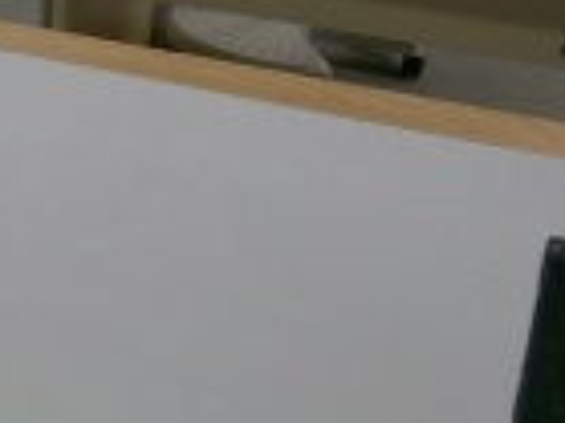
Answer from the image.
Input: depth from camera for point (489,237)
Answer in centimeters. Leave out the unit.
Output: 32.2
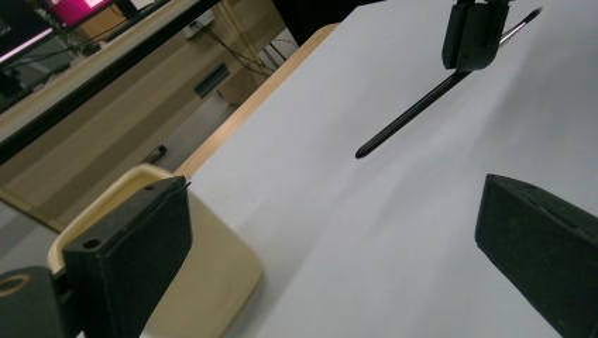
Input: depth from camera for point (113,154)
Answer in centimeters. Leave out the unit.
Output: 127.7
